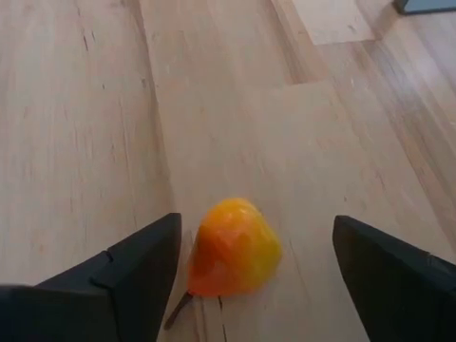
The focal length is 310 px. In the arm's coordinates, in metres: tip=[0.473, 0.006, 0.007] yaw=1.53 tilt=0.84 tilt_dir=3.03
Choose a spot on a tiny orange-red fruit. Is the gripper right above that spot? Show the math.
Tiny orange-red fruit: at (230, 247)
Spot straight below the gripper: (264, 225)
Error right in the picture ≈ -0.012 m
Error up in the picture ≈ -0.007 m
Picture right, in the arm's axes = (cos(yaw), sin(yaw)) = (cos(1.53), sin(1.53)) = (0.041, 0.999)
Picture up, in the arm's axes = (-sin(yaw), cos(yaw)) = (-0.999, 0.041)
Move = error right · picture right + error up · picture up = -0.012 · (0.041, 0.999) + (-0.007) · (-0.999, 0.041) = (0.007, -0.012) m
New position = tip + move = (0.473, 0.006) + (0.007, -0.012) = (0.480, -0.006) m
Length of the move = √(0.007² + (-0.012)²) = 0.014 m
Lined up (within 0.02 m)? 0.014 < 0.02, so yes
